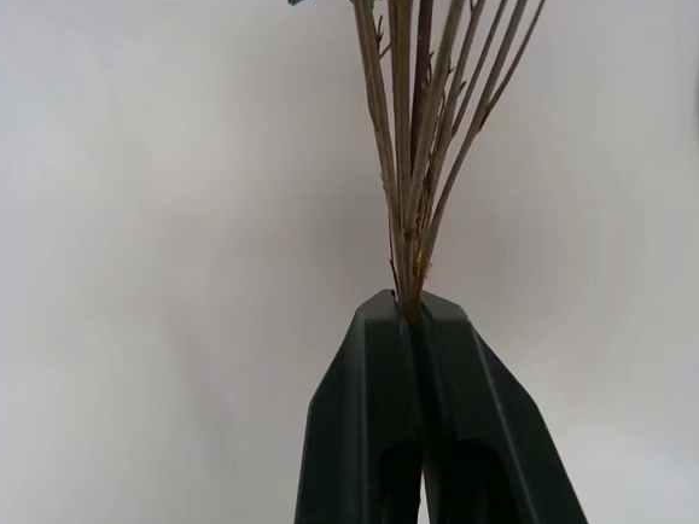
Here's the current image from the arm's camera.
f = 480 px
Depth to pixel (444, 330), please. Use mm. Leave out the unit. 76
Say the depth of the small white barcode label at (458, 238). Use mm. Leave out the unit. not in the image
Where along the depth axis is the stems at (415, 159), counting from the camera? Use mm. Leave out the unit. 83
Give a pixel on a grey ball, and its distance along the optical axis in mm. no grey ball in this image
